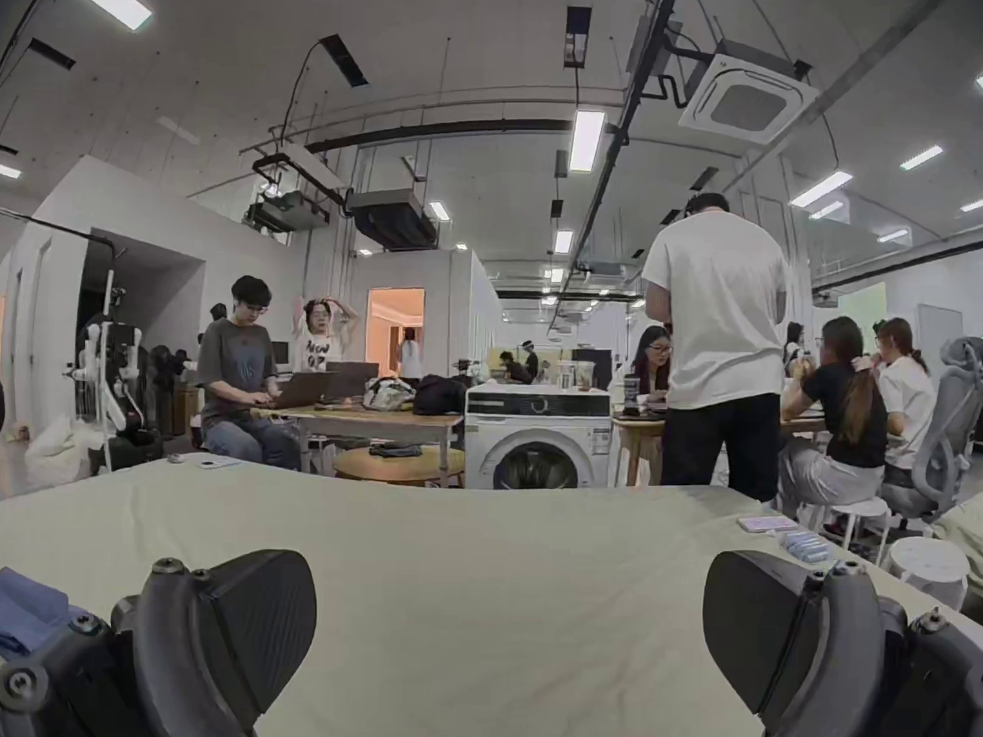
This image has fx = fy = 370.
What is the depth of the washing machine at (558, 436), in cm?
149.3
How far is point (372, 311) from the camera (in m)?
6.45
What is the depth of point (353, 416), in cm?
144.0
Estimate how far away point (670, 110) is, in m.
4.58
